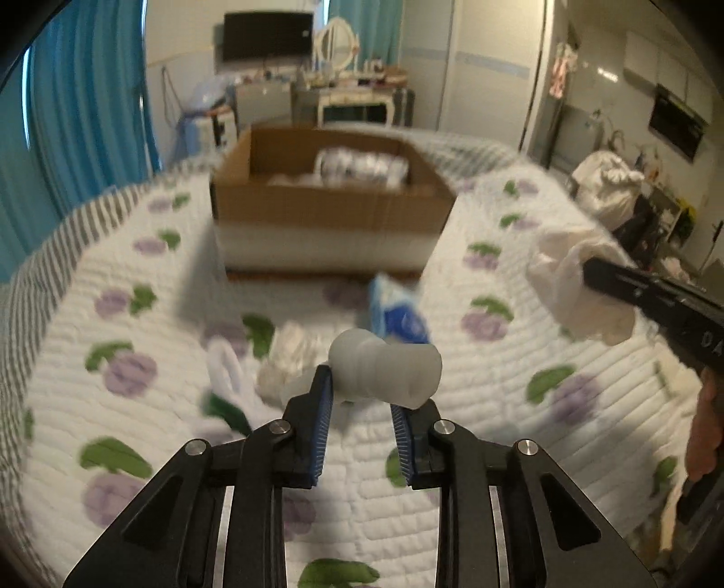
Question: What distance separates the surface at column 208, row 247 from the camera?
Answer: About 28.8 cm

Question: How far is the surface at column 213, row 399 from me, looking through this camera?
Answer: About 14.7 cm

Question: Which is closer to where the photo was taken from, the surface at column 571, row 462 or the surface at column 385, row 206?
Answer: The surface at column 571, row 462

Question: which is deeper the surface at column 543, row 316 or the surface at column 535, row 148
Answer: The surface at column 535, row 148

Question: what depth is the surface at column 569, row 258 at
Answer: About 12.0 cm

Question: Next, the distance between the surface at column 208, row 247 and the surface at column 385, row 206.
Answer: About 20.9 cm

